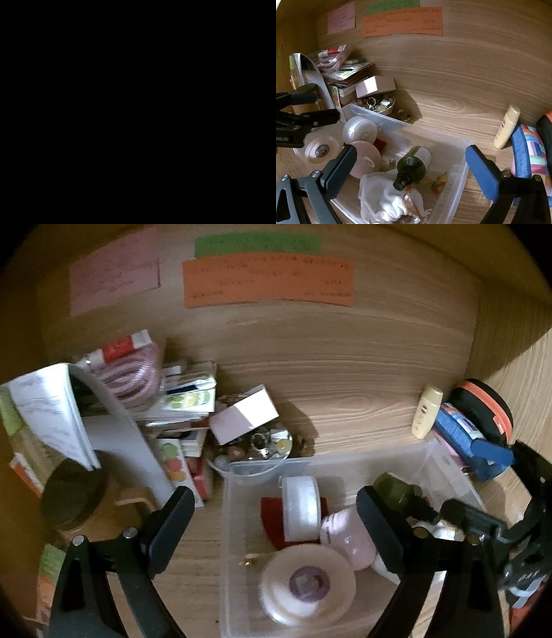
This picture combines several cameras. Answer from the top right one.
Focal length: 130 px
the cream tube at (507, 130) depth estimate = 21.2 centimeters.
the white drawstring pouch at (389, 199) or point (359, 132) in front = The white drawstring pouch at (389, 199).
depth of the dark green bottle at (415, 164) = 15.9 centimeters.
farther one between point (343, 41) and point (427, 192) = Point (343, 41).
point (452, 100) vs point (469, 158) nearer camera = Point (469, 158).
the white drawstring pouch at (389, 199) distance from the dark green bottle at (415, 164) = 5.7 centimeters.
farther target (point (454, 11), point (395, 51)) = Point (395, 51).
